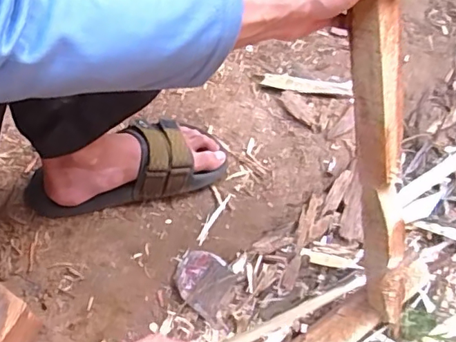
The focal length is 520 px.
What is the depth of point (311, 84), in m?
0.801
